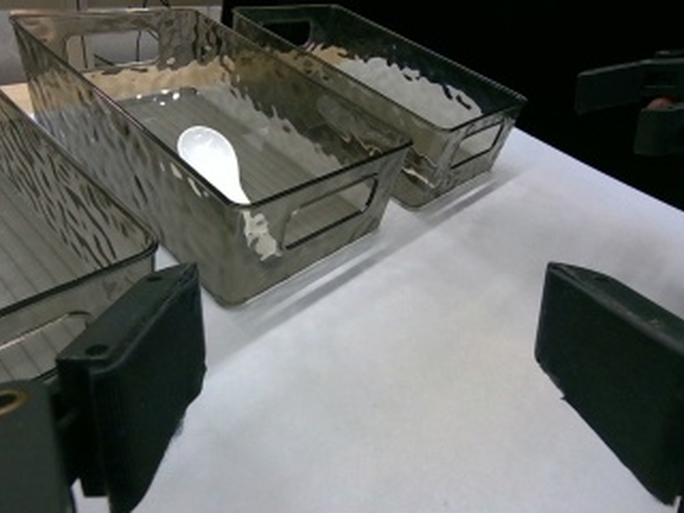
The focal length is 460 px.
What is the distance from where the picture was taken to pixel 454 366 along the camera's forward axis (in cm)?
27.8

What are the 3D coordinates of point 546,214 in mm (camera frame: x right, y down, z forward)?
(194, -40, 443)

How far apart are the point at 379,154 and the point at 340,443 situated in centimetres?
16.9

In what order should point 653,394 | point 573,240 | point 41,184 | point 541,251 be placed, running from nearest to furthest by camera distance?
1. point 653,394
2. point 41,184
3. point 541,251
4. point 573,240

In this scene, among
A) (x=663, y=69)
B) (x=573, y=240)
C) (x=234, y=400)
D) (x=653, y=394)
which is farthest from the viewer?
(x=573, y=240)

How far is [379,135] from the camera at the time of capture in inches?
13.09

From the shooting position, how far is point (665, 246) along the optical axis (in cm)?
45.2

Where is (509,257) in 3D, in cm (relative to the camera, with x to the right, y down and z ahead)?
(13.6, 0.1, 37.7)

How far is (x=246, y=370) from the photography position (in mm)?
243

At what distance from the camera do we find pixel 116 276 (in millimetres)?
178

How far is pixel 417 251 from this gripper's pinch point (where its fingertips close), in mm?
245

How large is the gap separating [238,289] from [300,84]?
189mm

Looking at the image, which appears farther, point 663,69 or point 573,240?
point 573,240

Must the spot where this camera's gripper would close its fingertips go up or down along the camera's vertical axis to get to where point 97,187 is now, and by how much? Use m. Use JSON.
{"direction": "up", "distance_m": 0.038}

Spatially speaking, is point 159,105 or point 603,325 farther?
point 159,105

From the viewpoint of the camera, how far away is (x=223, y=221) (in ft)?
0.751

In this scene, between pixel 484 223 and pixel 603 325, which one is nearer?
pixel 603 325

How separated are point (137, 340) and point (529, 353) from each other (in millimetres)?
279

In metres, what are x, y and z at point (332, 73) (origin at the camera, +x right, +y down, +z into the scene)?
(-0.008, -0.155, 0.390)

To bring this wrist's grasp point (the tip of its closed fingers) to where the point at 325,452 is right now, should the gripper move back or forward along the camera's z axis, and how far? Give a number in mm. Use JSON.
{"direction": "forward", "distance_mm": 107}

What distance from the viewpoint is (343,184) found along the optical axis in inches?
10.78

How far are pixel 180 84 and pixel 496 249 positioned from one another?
0.336m

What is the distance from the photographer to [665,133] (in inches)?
9.00

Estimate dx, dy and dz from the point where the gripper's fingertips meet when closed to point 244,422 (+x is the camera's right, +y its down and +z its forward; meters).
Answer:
(-0.055, 0.073, 0.109)

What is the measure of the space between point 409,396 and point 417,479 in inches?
1.77

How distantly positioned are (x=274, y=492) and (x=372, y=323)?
117 mm

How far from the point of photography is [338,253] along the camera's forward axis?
0.330 metres
